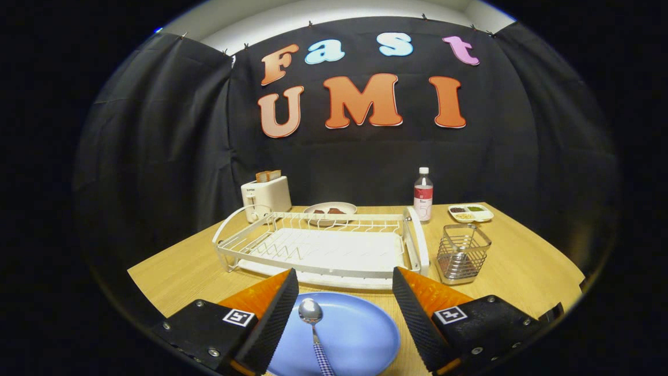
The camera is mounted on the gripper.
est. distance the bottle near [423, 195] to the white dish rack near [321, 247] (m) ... 0.325
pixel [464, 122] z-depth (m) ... 0.641
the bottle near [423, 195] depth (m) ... 0.497
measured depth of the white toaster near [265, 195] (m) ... 0.615
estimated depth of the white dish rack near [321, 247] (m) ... 0.427
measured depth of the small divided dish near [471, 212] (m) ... 0.508
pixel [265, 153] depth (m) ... 0.969
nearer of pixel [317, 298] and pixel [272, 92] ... pixel [317, 298]
